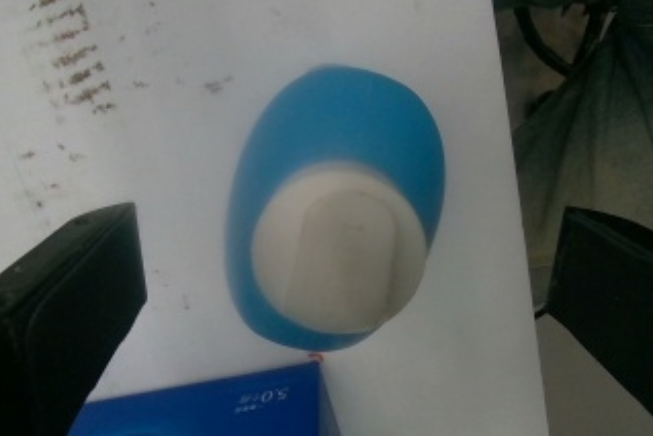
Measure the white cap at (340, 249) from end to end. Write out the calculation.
Actual size ≈ 3.0 cm
Endpoints: (280, 310), (399, 191)
Size in pixels = sqrt((399 - 280)^2 + (310 - 191)^2) = 168 px
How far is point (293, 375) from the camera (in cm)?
29.0
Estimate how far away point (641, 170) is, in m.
0.37
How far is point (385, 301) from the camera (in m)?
0.08
